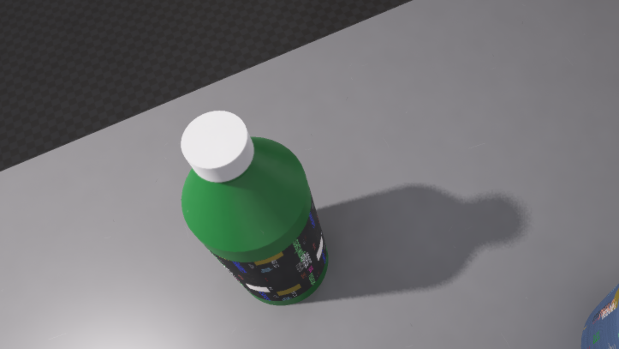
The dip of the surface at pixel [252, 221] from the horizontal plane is 58 degrees.
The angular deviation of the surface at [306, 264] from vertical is 0 degrees.
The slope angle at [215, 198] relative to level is 58 degrees.
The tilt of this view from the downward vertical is 29 degrees.
